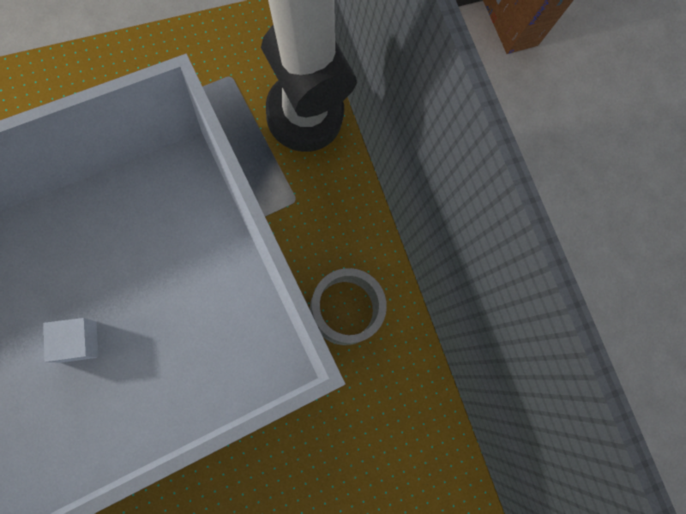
(1) The surface at (10,16) or the surface at (29,188), farther from camera?
A) the surface at (10,16) B) the surface at (29,188)
Solution: A)
(2) Is the block at (70,340) more distant from the camera than 20 inches?
A) Yes B) No
Solution: A)
(3) Depth estimate for the surface at (12,451), please.
A) 25.5 inches B) 13.5 inches
Solution: A)
(4) In this picture, how far from the camera is the surface at (436,417)?
A) 28.1 inches B) 16.1 inches C) 86.2 inches D) 49.2 inches
Solution: A)
